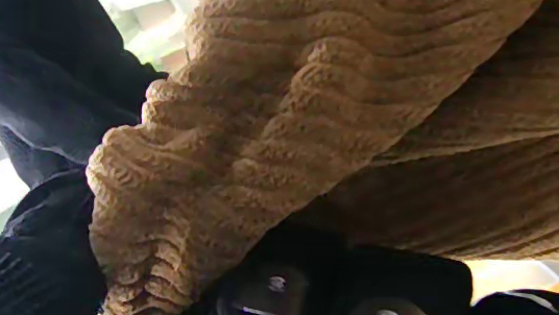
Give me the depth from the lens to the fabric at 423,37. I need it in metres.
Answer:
~0.088 metres
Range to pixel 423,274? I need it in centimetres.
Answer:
~9.9 centimetres
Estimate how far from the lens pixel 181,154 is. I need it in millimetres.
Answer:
~94 millimetres
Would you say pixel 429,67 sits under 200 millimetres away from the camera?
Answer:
yes
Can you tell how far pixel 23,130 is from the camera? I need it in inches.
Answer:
~7.8 inches
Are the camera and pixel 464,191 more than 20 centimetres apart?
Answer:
no
